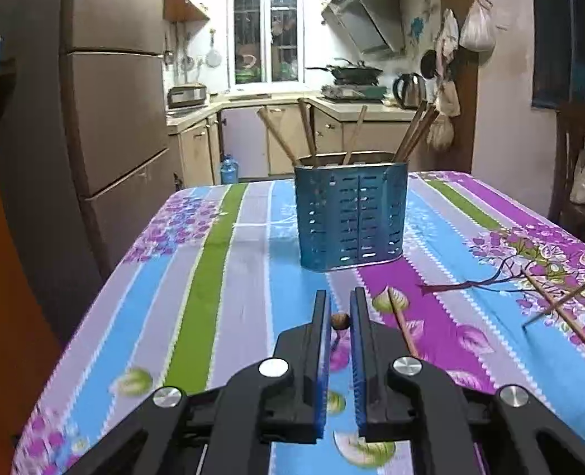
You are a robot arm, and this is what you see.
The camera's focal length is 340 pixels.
Input: Point (106, 428) or point (219, 52), farther from camera?
Output: Point (219, 52) lies farther out.
Input: How far does the camera sit from point (432, 292)? No need to be exact.
Output: The camera is 39 cm from point (432, 292).
Input: What is the direct line distance between point (185, 83) and point (256, 274)? No need to be exact.
Output: They're about 324 cm apart.
Input: How far back from the lens is point (185, 83)? No need to be exact.
Output: Roughly 309 cm.
